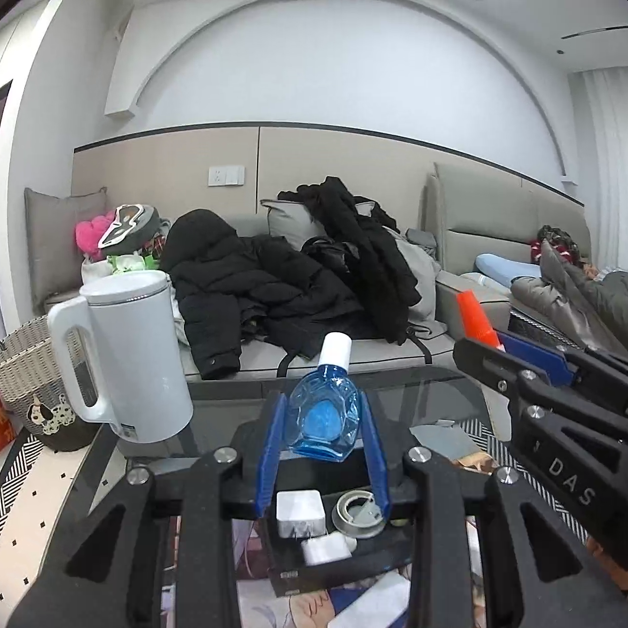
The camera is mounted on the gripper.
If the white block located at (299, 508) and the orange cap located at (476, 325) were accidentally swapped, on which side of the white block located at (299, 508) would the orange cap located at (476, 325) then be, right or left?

left

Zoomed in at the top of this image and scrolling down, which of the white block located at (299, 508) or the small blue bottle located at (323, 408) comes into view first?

the small blue bottle

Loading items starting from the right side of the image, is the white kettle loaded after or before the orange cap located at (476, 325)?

after

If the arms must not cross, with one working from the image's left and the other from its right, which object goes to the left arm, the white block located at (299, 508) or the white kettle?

the white kettle

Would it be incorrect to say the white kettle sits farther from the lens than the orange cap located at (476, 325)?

no

